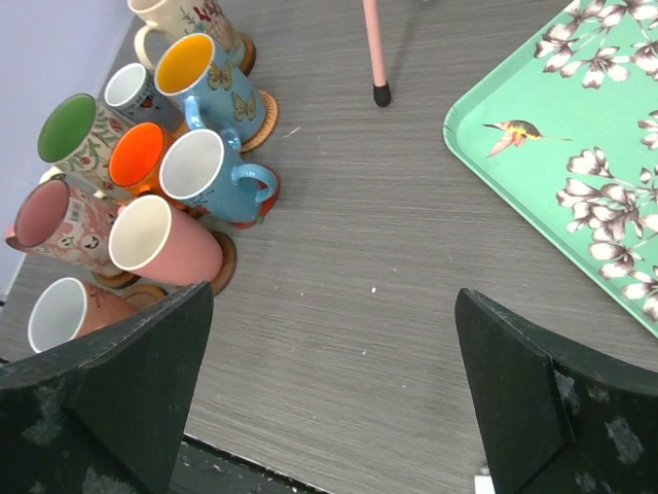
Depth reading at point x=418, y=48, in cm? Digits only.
52.7
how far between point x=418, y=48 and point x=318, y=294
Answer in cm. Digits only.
31.6
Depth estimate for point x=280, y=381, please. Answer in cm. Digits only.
45.3
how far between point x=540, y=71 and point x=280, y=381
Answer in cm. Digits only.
41.3
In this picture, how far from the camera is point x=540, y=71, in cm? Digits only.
44.8
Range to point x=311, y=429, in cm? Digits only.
42.2
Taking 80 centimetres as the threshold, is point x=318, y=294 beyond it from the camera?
nope
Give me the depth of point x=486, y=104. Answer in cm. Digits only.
46.0
